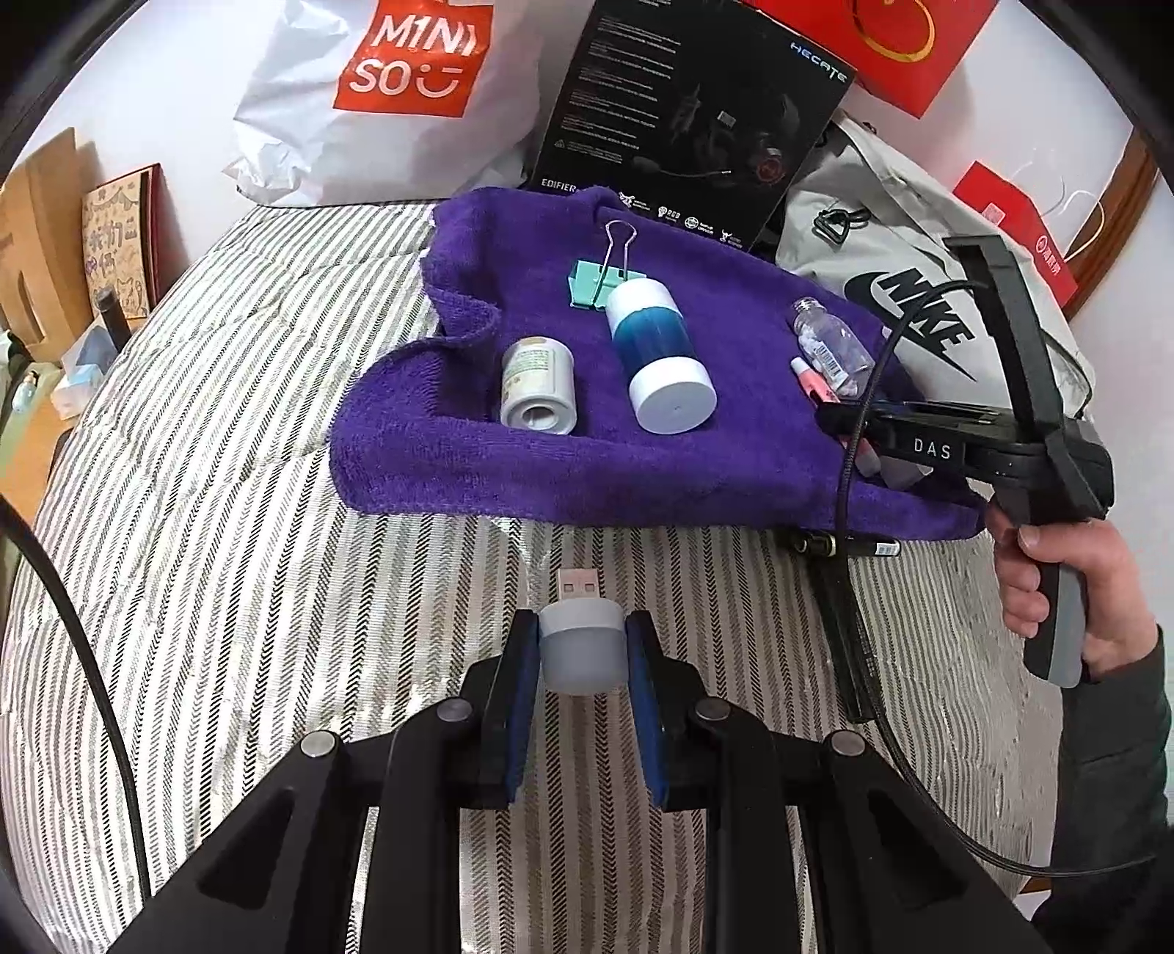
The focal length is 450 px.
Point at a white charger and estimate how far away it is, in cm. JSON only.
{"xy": [585, 643], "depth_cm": 10.6}
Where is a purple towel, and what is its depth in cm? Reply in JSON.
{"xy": [417, 439], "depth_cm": 12.5}
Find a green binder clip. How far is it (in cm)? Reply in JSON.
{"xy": [593, 282], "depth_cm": 22.5}
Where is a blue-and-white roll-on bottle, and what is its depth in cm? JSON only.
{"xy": [670, 389], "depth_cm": 17.3}
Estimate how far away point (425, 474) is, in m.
0.13
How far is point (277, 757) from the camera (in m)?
0.10
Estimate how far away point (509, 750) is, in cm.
6.9
